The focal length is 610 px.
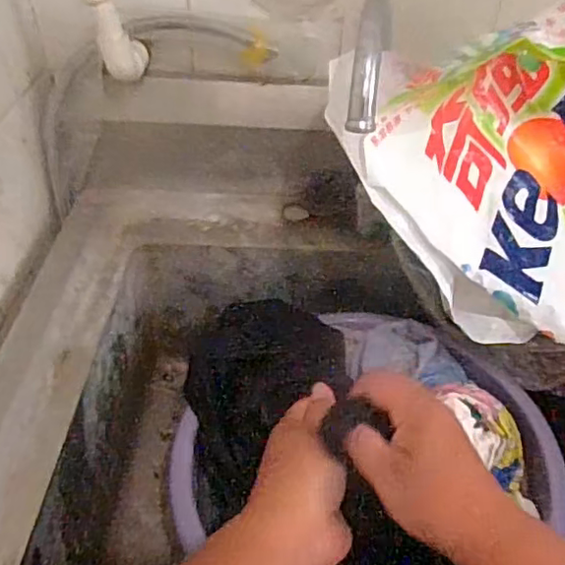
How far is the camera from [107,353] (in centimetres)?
56.9

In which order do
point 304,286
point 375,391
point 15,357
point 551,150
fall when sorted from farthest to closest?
1. point 304,286
2. point 551,150
3. point 15,357
4. point 375,391

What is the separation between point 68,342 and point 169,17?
326 millimetres

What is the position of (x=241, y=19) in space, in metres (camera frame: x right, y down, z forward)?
(-0.039, -0.257, 0.593)

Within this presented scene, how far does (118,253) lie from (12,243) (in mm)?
97

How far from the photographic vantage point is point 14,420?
459 millimetres

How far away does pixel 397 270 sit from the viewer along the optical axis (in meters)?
0.614

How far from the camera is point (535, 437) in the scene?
0.532 metres

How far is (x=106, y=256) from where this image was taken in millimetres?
607

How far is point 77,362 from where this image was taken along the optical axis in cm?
51.0

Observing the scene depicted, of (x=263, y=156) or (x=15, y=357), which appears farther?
(x=263, y=156)

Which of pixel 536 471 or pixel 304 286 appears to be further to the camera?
pixel 304 286

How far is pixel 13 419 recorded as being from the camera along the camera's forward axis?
1.508ft

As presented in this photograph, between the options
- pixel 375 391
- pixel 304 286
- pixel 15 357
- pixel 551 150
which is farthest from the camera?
pixel 304 286

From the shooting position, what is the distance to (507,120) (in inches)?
21.42

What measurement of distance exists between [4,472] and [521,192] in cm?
47.3

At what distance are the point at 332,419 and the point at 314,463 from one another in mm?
29

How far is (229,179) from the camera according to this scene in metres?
0.678

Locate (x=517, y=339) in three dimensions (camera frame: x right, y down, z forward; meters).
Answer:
(0.209, 0.050, 0.528)

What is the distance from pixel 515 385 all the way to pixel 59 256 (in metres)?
0.451

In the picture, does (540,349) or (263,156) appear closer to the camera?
(540,349)

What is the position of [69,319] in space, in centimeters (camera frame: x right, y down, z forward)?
(-18.4, 3.2, 53.4)

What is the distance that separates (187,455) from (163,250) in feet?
0.734
